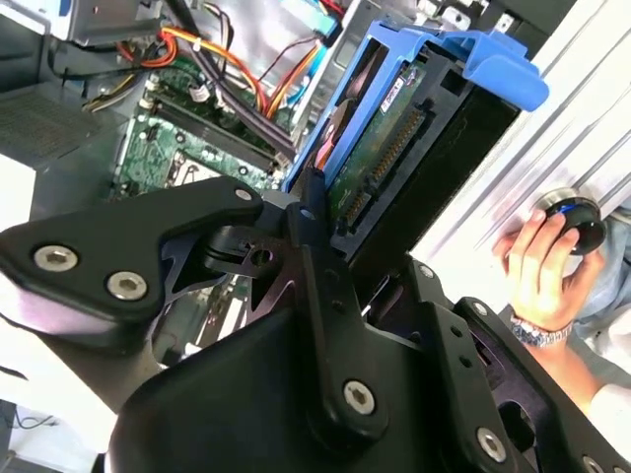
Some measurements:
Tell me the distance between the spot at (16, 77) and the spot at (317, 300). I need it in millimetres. Estimated: 442 mm.
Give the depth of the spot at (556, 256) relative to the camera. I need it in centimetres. Estimated at 40.2 cm.
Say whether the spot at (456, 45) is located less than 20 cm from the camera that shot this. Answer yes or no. yes
